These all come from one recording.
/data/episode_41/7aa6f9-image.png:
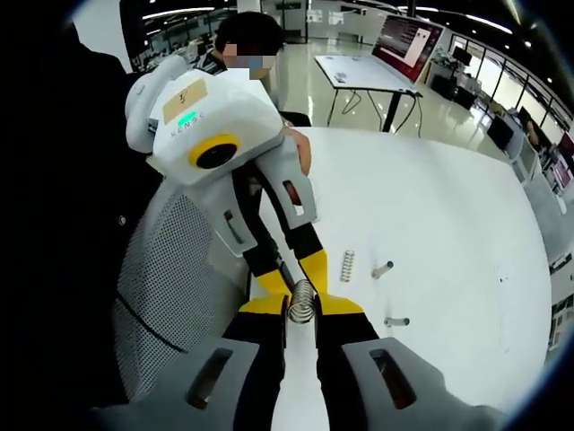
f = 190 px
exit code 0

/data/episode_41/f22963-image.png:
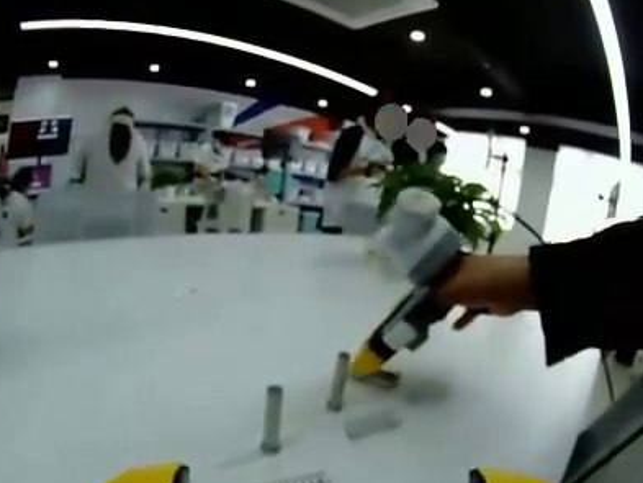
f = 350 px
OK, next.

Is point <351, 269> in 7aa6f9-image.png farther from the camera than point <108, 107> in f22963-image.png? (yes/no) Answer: no
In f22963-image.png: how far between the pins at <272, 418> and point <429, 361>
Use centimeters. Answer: 27.7 cm
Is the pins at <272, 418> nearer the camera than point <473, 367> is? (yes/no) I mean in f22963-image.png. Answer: yes
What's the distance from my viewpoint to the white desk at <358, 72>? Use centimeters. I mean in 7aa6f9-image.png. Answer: 44.4 cm
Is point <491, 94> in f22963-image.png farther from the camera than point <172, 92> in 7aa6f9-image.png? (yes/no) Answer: yes
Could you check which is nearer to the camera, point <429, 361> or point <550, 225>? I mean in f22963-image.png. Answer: point <429, 361>
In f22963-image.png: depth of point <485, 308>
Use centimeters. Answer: 30.8 cm
